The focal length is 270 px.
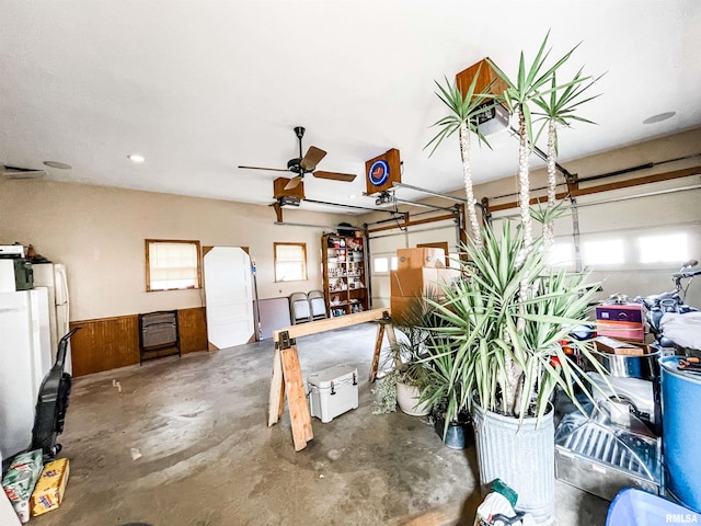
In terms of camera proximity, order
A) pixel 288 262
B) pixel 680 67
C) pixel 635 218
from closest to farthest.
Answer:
pixel 680 67, pixel 635 218, pixel 288 262

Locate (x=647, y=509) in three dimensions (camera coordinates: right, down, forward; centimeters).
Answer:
(144, 119, 130)

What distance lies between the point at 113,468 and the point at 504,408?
3123 mm

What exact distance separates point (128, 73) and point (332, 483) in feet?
11.7

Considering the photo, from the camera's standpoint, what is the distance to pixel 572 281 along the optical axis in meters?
1.74

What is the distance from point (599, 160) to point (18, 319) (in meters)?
7.61

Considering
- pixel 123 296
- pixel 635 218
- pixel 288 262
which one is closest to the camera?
pixel 635 218

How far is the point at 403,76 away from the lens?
7.60 ft

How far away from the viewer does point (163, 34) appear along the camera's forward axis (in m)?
1.82

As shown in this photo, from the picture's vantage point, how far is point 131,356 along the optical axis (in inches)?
197

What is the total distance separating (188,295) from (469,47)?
614 centimetres

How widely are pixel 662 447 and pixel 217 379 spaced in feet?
15.5

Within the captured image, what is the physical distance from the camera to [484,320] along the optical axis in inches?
59.8

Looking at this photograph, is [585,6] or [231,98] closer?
[585,6]

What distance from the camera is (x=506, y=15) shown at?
1.78 m

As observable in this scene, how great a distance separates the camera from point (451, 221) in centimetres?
636

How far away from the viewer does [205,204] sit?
5.92 meters

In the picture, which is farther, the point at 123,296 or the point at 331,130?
the point at 123,296

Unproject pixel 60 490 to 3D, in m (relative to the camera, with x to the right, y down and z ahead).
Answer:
(-2.11, 1.65, 1.95)

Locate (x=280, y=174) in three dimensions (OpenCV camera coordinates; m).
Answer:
(-1.20, -1.53, 4.64)

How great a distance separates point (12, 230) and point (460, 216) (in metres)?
8.02

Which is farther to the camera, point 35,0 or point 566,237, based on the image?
point 566,237

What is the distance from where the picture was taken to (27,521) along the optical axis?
1771 mm
